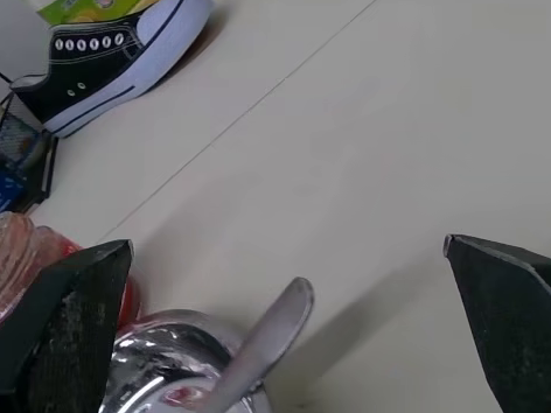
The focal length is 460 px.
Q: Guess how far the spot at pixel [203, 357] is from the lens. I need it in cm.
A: Roughly 18.0 cm.
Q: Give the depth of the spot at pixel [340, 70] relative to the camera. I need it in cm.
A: Roughly 25.9 cm.
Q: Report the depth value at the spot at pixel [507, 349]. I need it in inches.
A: Roughly 3.2 in.
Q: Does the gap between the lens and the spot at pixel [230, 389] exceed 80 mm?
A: Yes.
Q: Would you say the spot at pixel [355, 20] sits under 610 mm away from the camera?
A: Yes.
